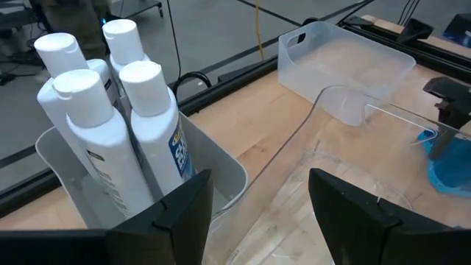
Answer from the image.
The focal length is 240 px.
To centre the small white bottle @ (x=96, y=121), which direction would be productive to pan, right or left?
left

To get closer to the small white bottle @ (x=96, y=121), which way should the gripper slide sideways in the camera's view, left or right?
left

